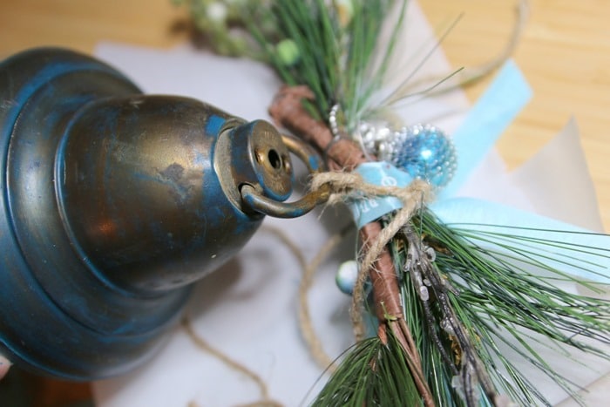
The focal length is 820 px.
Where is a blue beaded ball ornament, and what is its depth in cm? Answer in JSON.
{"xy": [415, 151], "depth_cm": 28.4}
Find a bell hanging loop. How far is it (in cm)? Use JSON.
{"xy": [296, 205], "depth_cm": 26.1}
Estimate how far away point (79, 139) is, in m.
0.271
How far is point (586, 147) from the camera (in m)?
0.310
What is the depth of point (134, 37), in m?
0.370
